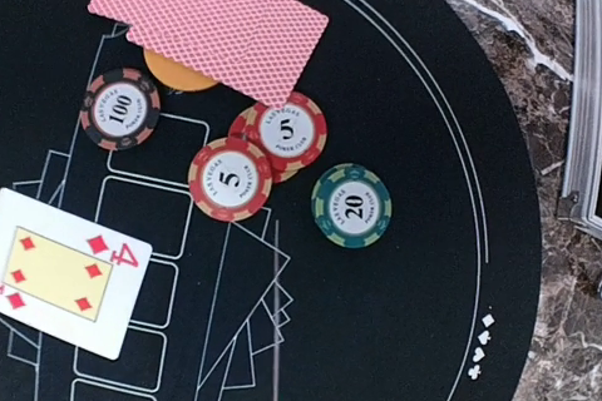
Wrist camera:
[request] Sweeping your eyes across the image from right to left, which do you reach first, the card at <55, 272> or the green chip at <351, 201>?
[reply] The green chip
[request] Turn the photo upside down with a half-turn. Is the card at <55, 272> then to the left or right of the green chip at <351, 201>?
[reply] Right
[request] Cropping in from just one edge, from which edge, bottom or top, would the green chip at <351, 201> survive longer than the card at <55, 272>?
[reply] Bottom
